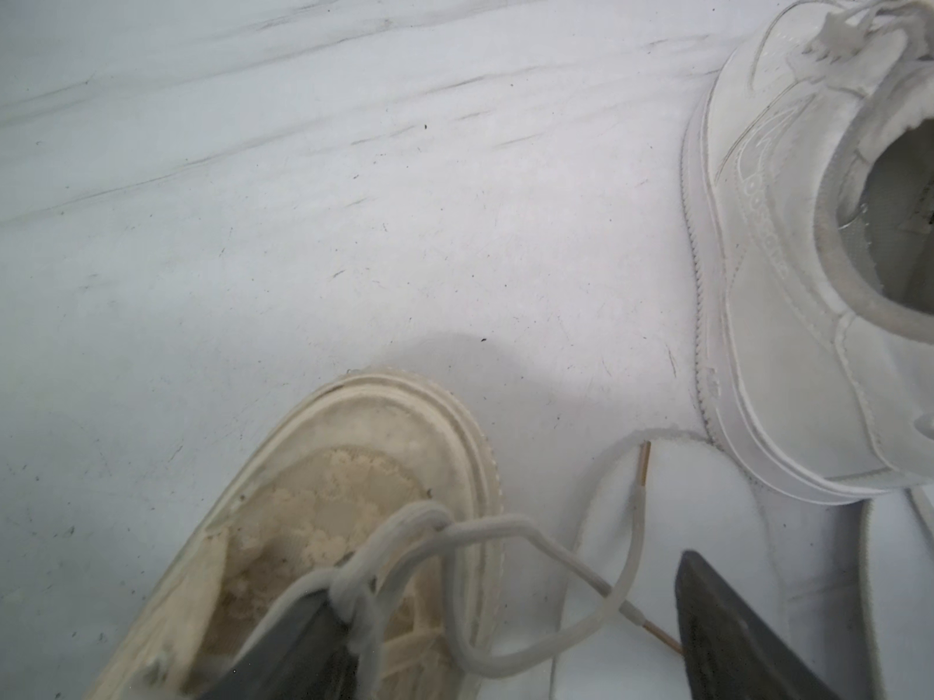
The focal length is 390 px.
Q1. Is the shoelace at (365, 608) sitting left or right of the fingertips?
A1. left

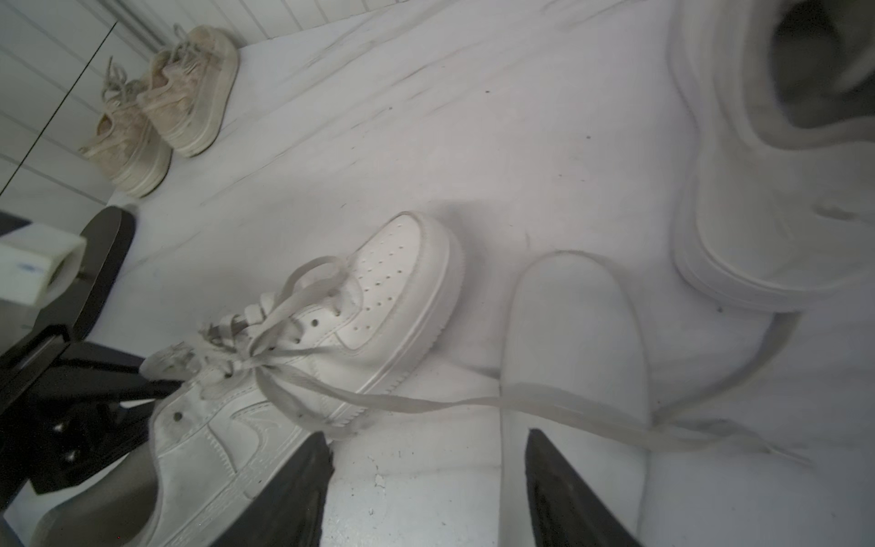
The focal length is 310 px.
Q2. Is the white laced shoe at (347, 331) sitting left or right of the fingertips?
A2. left

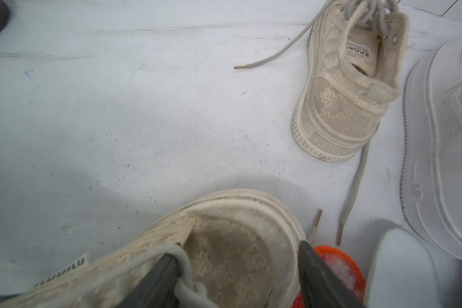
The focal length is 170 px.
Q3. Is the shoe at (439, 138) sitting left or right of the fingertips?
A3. right

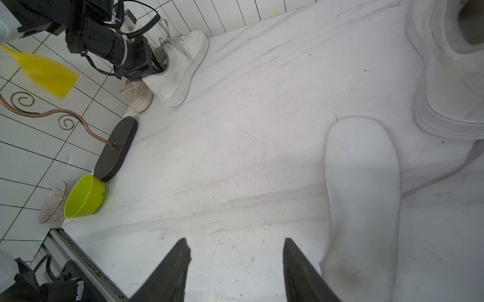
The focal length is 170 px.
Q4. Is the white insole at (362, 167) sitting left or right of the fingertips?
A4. right

